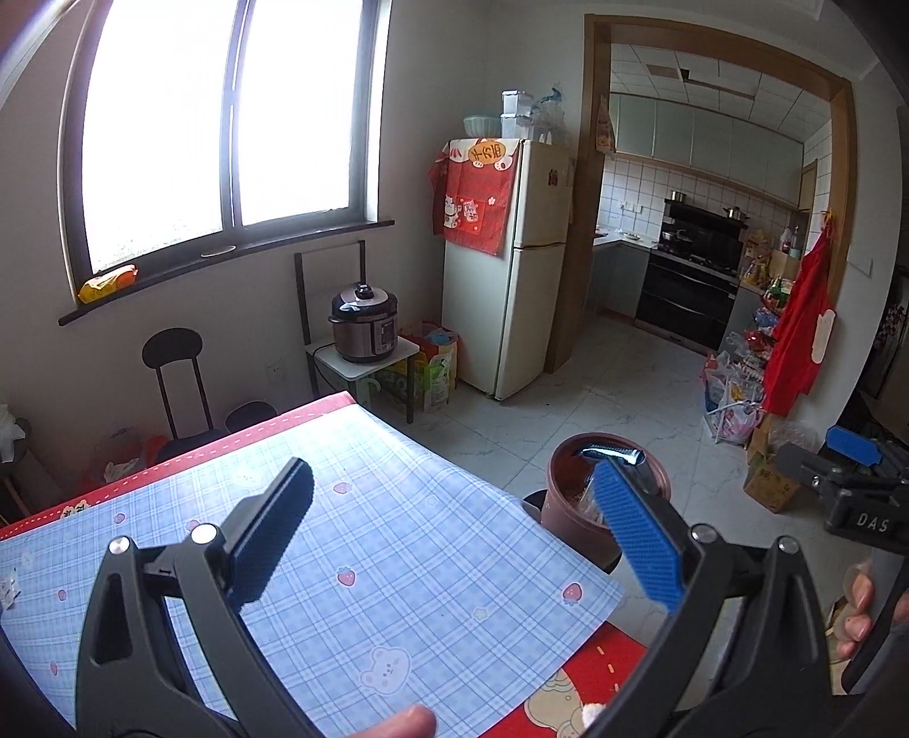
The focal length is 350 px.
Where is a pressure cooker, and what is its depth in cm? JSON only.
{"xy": [364, 321], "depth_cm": 132.0}
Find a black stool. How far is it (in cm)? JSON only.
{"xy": [171, 352], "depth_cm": 90.0}
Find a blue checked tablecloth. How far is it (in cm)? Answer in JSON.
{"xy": [370, 545], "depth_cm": 43.7}
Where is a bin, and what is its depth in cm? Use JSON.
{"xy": [574, 523], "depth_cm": 53.2}
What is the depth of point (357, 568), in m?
0.40
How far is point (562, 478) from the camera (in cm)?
69.3
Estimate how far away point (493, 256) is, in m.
1.63
